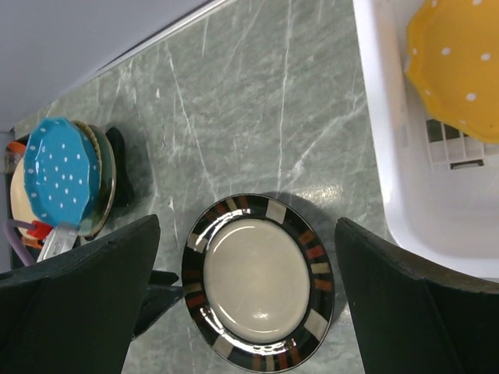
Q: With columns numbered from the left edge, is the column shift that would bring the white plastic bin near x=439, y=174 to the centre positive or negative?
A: negative
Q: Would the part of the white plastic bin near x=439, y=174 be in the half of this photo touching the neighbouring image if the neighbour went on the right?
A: yes
